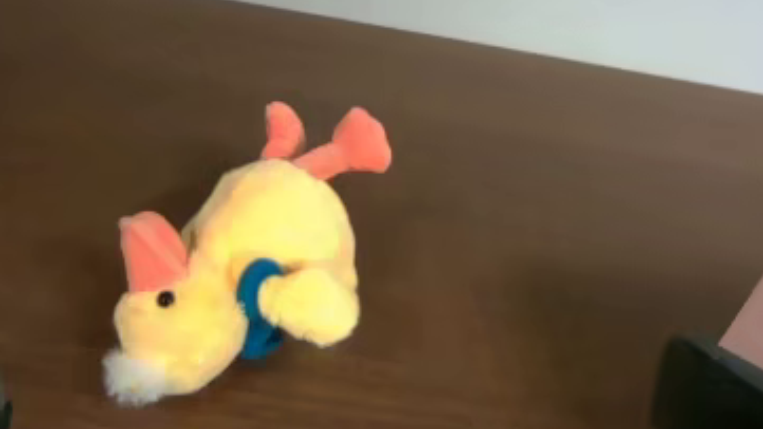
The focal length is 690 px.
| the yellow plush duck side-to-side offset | 0.037 m to the left. |
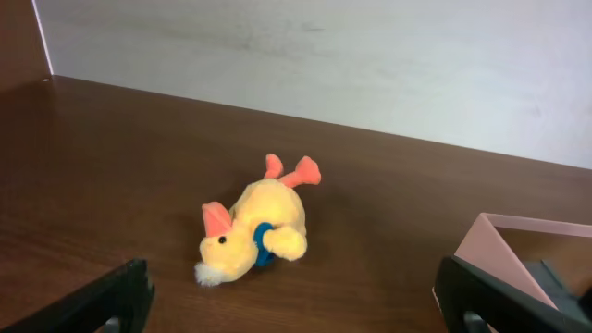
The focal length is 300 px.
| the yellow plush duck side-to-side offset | 0.035 m to the left. |
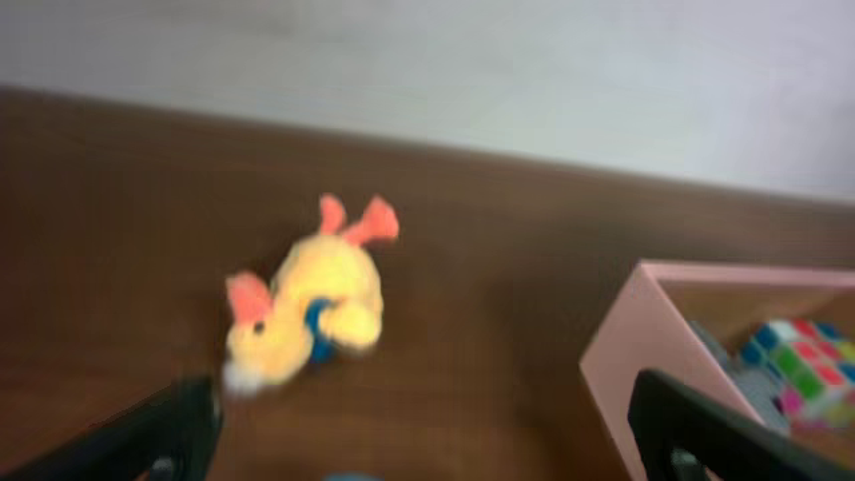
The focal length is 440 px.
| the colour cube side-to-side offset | 0.255 m to the right. |
